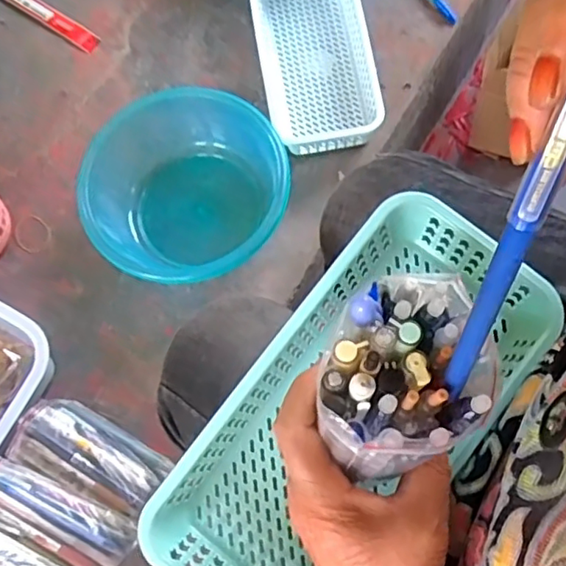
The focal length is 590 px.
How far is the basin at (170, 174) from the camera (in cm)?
66.3
